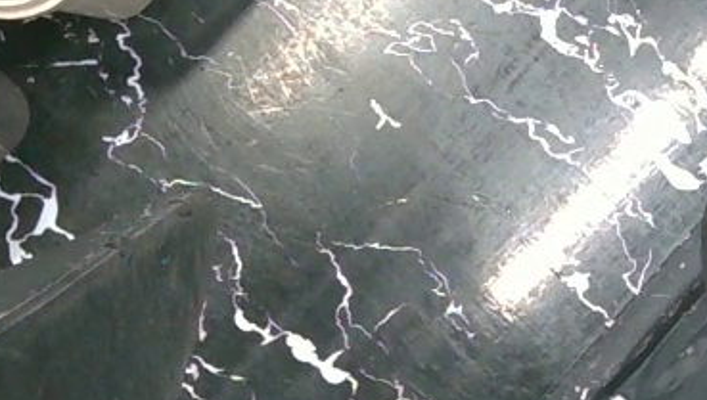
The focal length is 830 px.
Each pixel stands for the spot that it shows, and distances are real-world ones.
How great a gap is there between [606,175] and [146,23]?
0.667 ft

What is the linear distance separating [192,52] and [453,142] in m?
0.114

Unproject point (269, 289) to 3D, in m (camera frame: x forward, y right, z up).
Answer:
(0.353, -0.033, -0.036)

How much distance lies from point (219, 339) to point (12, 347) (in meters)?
0.266

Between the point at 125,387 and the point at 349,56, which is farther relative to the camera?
the point at 349,56

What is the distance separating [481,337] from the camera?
0.351m

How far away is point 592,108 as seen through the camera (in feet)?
1.133

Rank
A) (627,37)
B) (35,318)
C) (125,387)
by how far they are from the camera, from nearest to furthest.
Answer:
(35,318)
(125,387)
(627,37)

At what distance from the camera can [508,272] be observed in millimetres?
350

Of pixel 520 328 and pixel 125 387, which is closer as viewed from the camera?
pixel 125 387

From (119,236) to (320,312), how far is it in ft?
0.774

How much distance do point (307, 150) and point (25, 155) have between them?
0.113 meters

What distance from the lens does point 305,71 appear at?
349 mm

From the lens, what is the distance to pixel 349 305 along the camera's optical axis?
0.353 meters

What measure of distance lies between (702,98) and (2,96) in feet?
0.922

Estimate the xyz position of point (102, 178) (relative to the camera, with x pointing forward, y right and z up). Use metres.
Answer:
(0.354, -0.100, 0.010)

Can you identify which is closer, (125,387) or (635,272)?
(125,387)

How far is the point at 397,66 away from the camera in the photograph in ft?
1.140

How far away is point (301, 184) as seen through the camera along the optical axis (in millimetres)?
351

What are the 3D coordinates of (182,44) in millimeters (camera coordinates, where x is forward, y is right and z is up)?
(350, -69, 65)

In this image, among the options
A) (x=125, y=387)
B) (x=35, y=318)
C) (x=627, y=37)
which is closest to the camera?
(x=35, y=318)

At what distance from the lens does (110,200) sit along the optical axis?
354 mm

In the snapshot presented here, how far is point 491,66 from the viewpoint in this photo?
0.346 m
